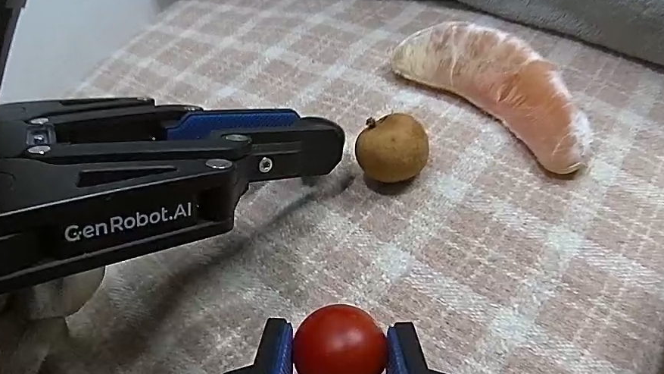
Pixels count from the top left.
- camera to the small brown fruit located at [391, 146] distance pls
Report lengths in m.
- Roughly 0.173 metres.
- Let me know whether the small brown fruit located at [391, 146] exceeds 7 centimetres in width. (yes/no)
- No
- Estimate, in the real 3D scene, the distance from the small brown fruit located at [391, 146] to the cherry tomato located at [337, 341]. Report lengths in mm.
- I'd say 84 millimetres.
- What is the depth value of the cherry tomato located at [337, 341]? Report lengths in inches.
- I'd estimate 4.5 inches.
